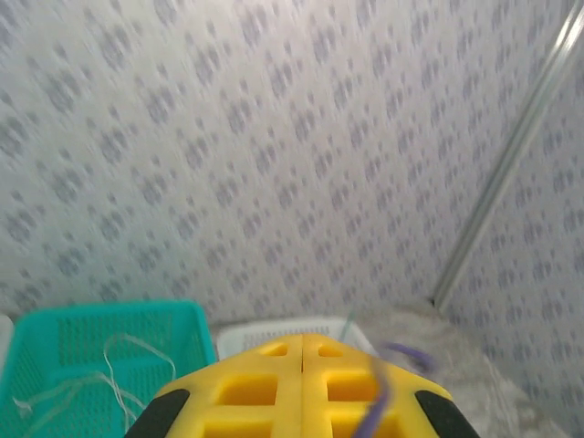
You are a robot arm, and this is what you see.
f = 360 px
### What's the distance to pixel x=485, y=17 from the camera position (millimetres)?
655 millimetres

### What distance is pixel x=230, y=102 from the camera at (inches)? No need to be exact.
21 inches

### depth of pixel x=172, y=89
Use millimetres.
497 millimetres

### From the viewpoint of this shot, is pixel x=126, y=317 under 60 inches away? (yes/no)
yes

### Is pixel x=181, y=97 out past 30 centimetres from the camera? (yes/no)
yes

